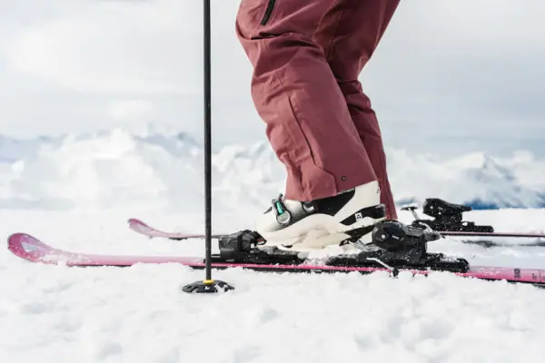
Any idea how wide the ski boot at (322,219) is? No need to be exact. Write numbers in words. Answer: nine centimetres
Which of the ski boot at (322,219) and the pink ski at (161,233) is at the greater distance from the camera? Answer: the pink ski
